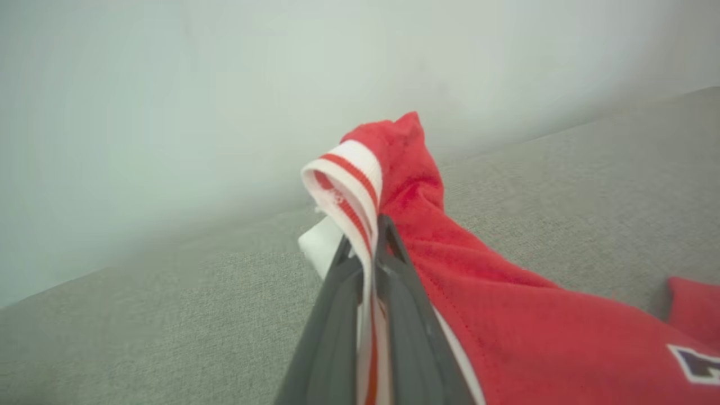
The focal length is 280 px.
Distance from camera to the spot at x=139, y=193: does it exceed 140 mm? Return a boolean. true
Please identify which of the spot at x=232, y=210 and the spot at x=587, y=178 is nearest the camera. spot at x=587, y=178
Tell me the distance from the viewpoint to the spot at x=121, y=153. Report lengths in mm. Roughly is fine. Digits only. 287
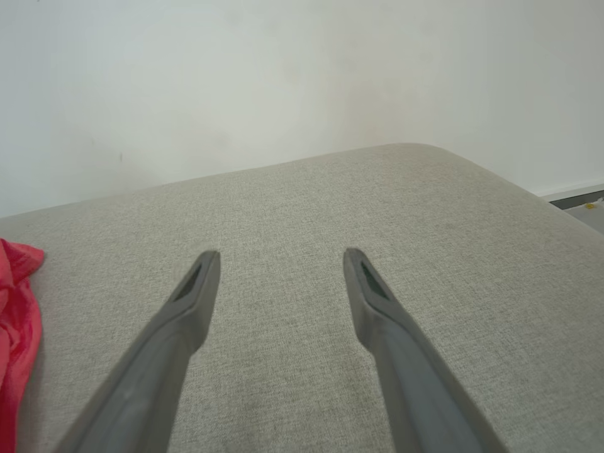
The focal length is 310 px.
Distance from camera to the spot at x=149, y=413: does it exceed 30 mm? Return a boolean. true
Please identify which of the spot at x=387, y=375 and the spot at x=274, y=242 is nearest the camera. spot at x=387, y=375
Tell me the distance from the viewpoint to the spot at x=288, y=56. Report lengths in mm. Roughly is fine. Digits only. 527
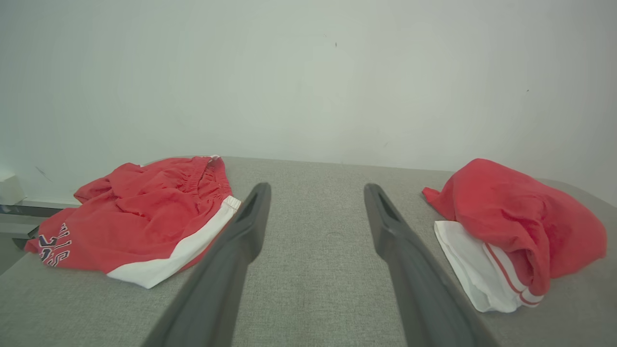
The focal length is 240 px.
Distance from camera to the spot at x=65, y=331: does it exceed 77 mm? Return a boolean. true
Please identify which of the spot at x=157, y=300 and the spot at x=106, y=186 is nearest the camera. spot at x=157, y=300
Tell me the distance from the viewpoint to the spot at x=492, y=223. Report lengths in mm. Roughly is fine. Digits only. 259
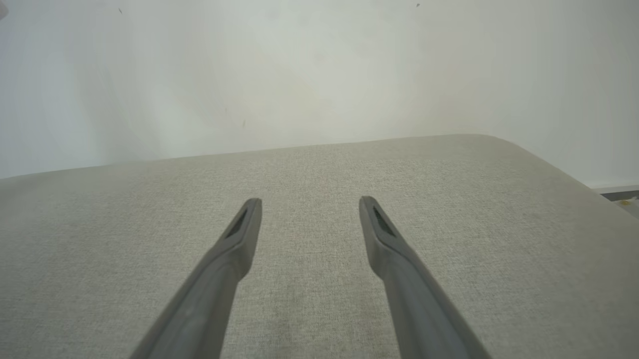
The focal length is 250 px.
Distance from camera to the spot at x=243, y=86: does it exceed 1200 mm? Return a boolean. false
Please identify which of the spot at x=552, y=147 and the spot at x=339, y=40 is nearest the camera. spot at x=339, y=40
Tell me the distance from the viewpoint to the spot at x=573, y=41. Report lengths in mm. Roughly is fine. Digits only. 474
